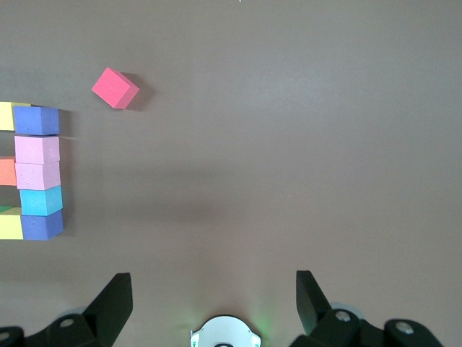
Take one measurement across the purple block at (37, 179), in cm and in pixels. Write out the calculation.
Actual span ≈ 5.8 cm
Edges: (37, 164), (38, 189)
Apparent span = √((38 - 37)² + (189 - 164)²) = 25 px
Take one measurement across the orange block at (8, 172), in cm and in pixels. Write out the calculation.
Actual span ≈ 6.5 cm
Edges: (8, 157), (8, 185)
Apparent span = 185 - 157 = 28 px
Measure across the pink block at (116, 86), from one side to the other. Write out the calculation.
Actual span ≈ 6.4 cm
Edges: (106, 101), (124, 77)
Apparent span = √((124 - 106)² + (101 - 77)²) = 30 px
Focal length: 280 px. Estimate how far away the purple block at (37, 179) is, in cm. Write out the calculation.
Distance = focal length · actual span / apparent span = 280 · 5.8 / 25 = 65.0 cm
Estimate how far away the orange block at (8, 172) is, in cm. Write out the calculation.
Distance = focal length · actual span / apparent span = 280 · 6.5 / 28 = 65.0 cm
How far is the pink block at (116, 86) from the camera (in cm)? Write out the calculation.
Distance = focal length · actual span / apparent span = 280 · 6.4 / 30 = 59.7 cm
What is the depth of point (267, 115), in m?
0.65
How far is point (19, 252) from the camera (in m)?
0.73
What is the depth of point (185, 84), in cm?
63.8
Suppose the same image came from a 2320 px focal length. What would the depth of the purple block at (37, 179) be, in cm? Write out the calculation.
Distance = focal length · actual span / apparent span = 2320 · 5.8 / 25 = 538.2 cm
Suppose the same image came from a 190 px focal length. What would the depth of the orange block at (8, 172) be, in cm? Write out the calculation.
Distance = focal length · actual span / apparent span = 190 · 6.5 / 28 = 44.1 cm
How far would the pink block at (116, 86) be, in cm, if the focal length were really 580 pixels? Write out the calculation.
Distance = focal length · actual span / apparent span = 580 · 6.4 / 30 = 123.7 cm
